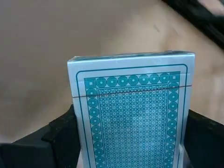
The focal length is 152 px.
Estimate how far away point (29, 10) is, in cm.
26.7
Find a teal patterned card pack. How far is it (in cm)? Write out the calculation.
Position in the image: (129, 112)
Endpoints: (74, 109), (188, 109)
Size in pixels = 188 - 74 = 114 px
Real size ~ 6.5 cm
Distance from the camera = focal length * real size / size in pixels = 152 * 6.5 / 114 = 8.7 cm
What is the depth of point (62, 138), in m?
0.062
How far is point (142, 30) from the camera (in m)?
0.358
